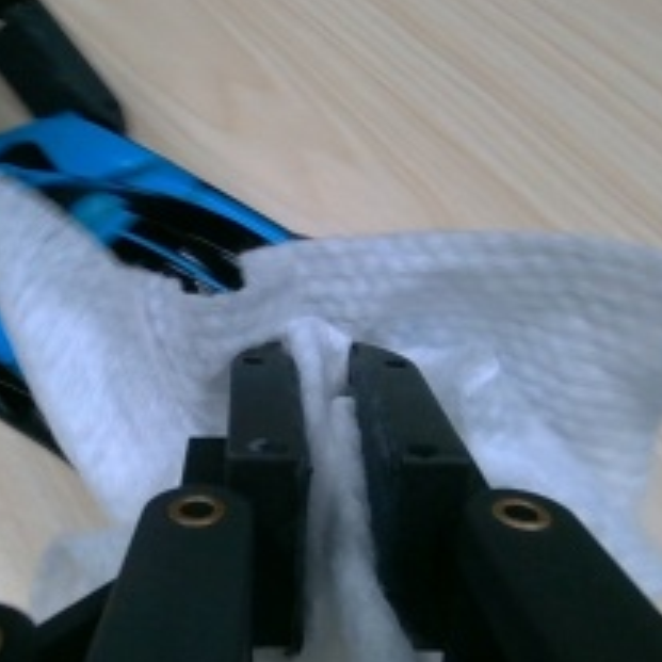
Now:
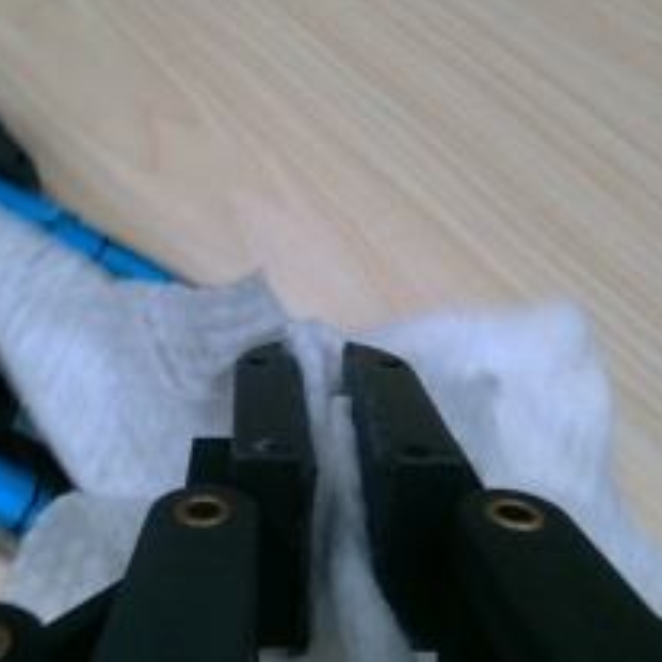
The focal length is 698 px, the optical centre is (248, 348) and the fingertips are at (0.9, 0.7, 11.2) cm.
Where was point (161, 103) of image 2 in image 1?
[236, 71]
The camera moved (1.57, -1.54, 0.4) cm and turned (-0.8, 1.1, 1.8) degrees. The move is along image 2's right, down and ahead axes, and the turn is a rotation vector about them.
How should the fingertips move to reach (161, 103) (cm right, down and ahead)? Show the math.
Same point in image 1: (236, 71)
Lens distortion: small
Corrected for the turn = (236, 71) rotated by (0.8, -1.1, -1.8) degrees = (214, 60)
Disparity in x = 214 − 161 = 53 px
Pixels from centre = 214 − 248 = -34 px
Depth = (focal length × move right − pixels from centre × move ahead) ÷ disparity = (698 × 1.57 − (-34) × 0.4) ÷ 53 = (1095.86 − (-13.6)) ÷ 53 = 1109.46 ÷ 53 = 20.9 cm
Right of the camera = (x − centre x) × depth ÷ focal length = (161 − 248) × 20.9 ÷ 698 = -2.6 cm
Down from the camera = (y − centre y) × depth ÷ focal length = (103 − 348) × 20.9 ÷ 698 = -7.3 cm
From the fingertips = (right, down, depth) − fingertips = (-2.6, -7.3, 20.9) − (0.9, 0.7, 11.2) = (-3.5, -8.0, 9.7) cm
Would closing now pinch that exact spot? no
